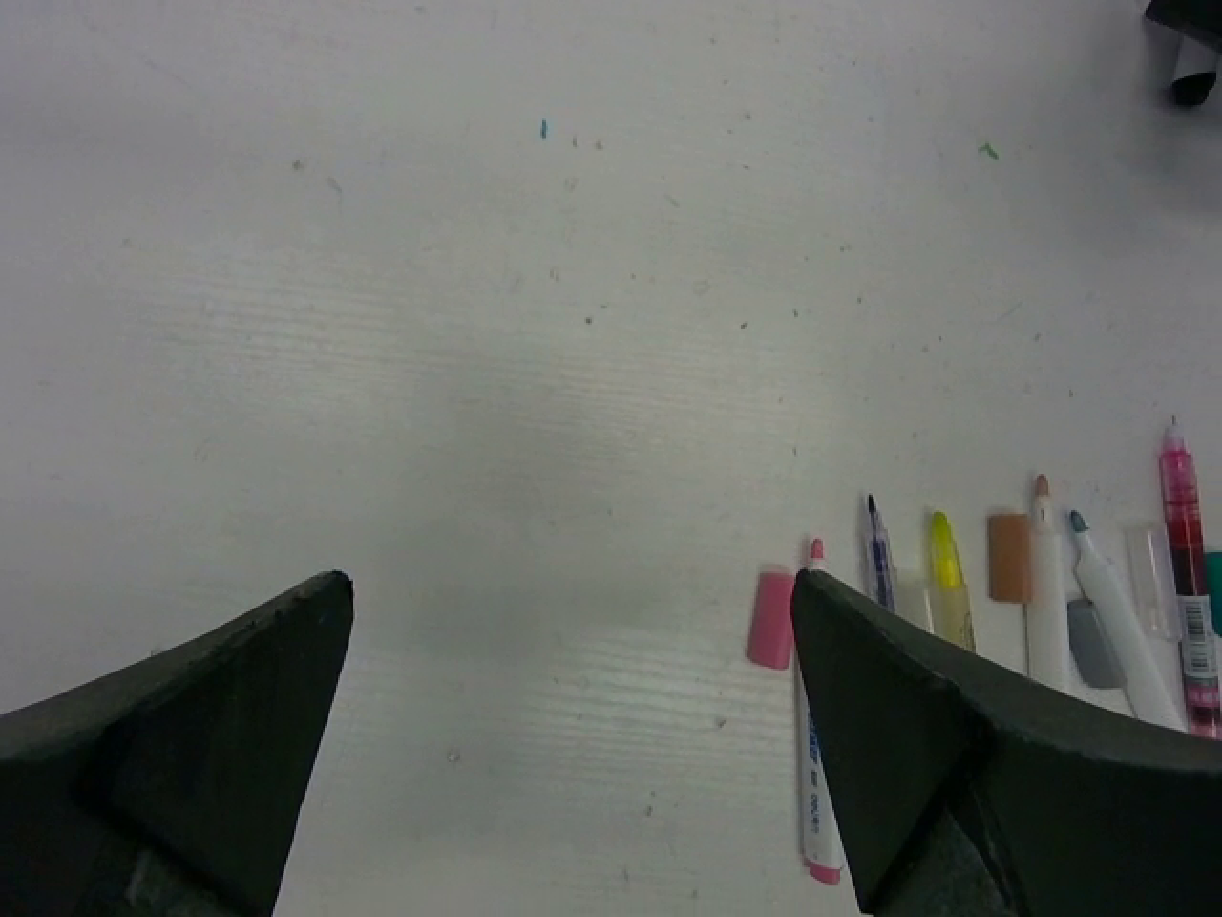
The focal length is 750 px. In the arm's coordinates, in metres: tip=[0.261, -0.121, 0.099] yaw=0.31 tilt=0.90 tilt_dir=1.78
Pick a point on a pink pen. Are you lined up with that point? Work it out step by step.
Pink pen: at (1180, 505)
Spot straight below the gripper: (557, 554)
Offset right in the picture ≈ 0.227 m
Offset up in the picture ≈ 0.017 m
Picture right, in the arm's axes = (cos(yaw), sin(yaw)) = (cos(0.31), sin(0.31)) = (0.952, 0.305)
Picture up, in the arm's axes = (-sin(yaw), cos(yaw)) = (-0.305, 0.952)
Move = offset right × picture right + offset up × picture up = 0.227 × (0.952, 0.305) + 0.017 × (-0.305, 0.952) = (0.211, 0.085) m
New position = tip + move = (0.261, -0.121) + (0.211, 0.085) = (0.472, -0.036) m
Distance to move = √(0.211² + 0.085²) = 0.227 m
Lined up (within 0.02 m)? 0.227 ≥ 0.02, so no
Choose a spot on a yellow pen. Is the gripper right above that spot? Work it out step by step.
Yellow pen: at (948, 574)
Spot straight below the gripper: (557, 554)
Offset right in the picture ≈ 0.132 m
Offset up in the picture ≈ -0.007 m
Picture right, in the arm's axes = (cos(yaw), sin(yaw)) = (cos(0.31), sin(0.31)) = (0.952, 0.305)
Picture up, in the arm's axes = (-sin(yaw), cos(yaw)) = (-0.305, 0.952)
Move = offset right × picture right + offset up × picture up = 0.132 × (0.952, 0.305) + (-0.007) × (-0.305, 0.952) = (0.128, 0.034) m
New position = tip + move = (0.261, -0.121) + (0.128, 0.034) = (0.389, -0.087) m
Distance to move = √(0.128² + 0.034²) = 0.132 m
Lined up (within 0.02 m)? 0.132 ≥ 0.02, so no
